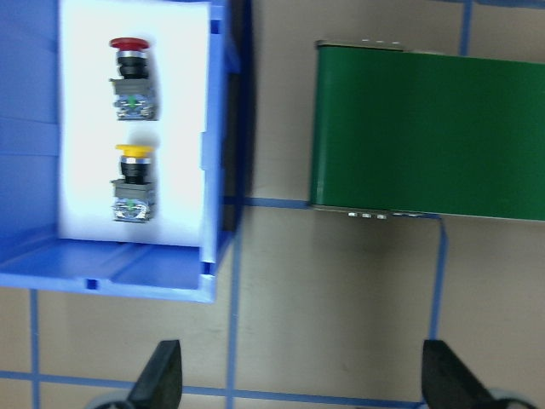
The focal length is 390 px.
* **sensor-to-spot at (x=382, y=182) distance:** 15.2 inches.
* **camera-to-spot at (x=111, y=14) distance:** 15.8 inches.
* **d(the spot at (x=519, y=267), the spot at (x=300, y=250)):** 10.3 inches.
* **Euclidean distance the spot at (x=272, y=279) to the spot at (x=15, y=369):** 13.2 inches.
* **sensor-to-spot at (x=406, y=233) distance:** 18.2 inches.
